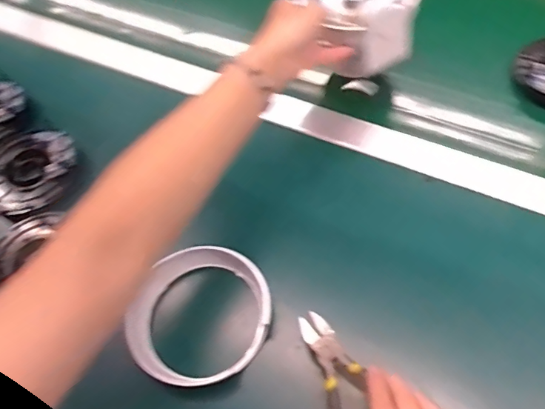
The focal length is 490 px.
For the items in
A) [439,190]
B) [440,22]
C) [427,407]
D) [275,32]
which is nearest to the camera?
[427,407]

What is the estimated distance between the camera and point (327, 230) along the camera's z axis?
52.3 cm

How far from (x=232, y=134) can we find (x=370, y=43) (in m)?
0.17

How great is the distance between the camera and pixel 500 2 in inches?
22.69

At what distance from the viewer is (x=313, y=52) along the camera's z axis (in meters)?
0.45

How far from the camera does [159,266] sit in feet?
1.45

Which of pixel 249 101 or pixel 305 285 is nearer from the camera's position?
pixel 249 101

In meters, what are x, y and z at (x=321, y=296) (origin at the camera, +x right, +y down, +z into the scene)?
(0.054, 0.102, 0.542)

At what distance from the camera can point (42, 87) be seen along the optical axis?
2.267 feet

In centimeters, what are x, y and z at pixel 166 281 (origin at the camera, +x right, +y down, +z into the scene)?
(-9.6, 7.0, 45.6)

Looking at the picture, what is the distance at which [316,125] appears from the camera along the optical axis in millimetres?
590

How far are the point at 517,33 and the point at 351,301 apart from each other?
1.308 ft

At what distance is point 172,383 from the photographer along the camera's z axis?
0.39 meters

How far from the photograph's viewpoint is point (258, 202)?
51.9 centimetres

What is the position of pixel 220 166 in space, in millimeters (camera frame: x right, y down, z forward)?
(-42, -31, 397)

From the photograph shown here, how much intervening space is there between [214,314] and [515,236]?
0.33 m

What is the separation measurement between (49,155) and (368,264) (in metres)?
0.36

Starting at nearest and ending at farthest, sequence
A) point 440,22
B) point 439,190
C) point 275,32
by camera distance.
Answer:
point 275,32 < point 439,190 < point 440,22

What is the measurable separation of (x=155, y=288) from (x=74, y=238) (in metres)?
0.14

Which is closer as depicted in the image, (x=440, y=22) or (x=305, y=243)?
(x=305, y=243)

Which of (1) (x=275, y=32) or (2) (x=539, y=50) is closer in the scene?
(1) (x=275, y=32)

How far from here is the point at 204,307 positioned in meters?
0.52

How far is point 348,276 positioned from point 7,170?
1.255ft
